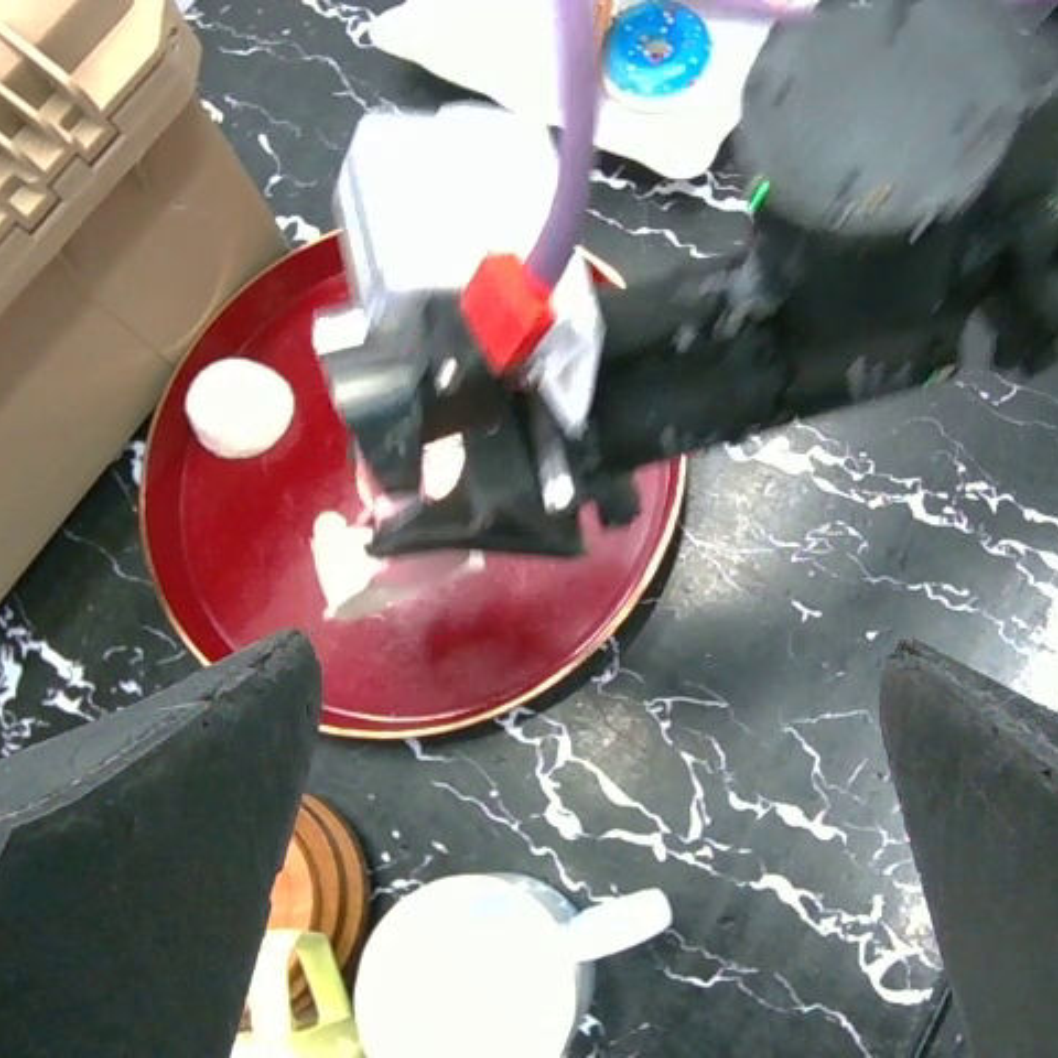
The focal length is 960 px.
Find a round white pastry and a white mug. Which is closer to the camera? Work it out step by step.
Round white pastry: at (241, 402), depth ≈ 53.1 cm
White mug: at (474, 979), depth ≈ 36.8 cm
Compare the depths: 36.8 < 53.1
Closer: white mug
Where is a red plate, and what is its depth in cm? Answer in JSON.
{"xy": [450, 660], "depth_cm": 49.6}
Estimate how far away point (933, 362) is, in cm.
26.9
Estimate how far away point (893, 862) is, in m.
0.446
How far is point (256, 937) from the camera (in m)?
0.126
